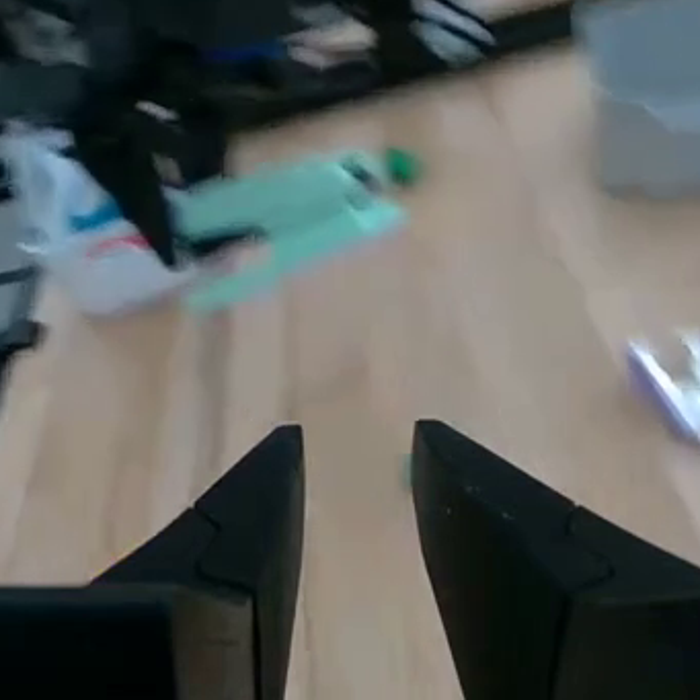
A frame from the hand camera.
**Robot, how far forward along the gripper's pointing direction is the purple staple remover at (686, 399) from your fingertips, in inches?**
8.0 inches

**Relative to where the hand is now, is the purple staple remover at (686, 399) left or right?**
right

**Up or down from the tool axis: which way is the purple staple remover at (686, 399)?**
down

